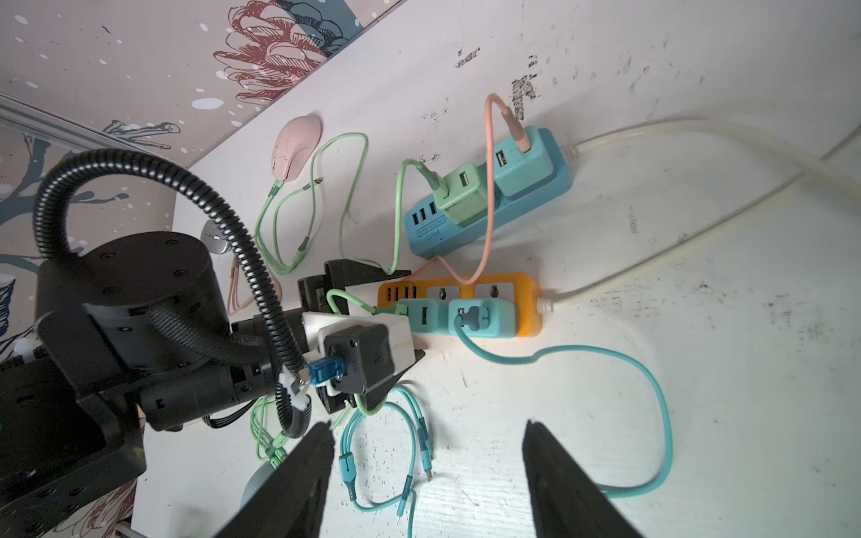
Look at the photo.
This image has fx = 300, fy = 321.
Distance from the claw tips to the orange power strip at (526, 283) is estimated at 16.2 cm.
